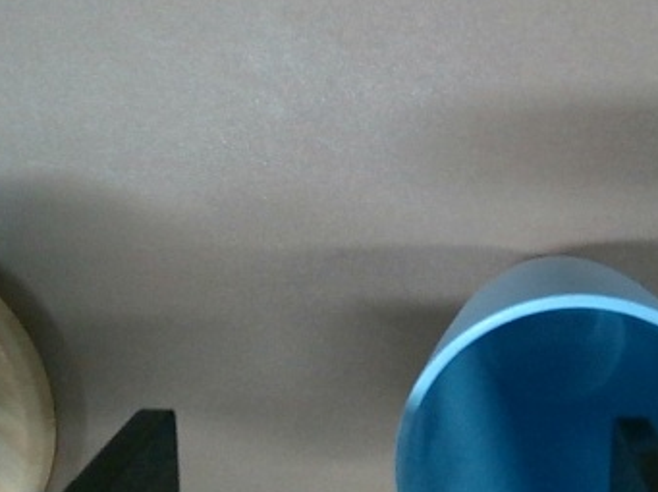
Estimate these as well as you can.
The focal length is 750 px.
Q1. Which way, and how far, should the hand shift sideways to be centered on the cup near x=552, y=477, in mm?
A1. Right: 43 millimetres

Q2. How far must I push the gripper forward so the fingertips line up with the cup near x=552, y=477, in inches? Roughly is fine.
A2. About 2 inches

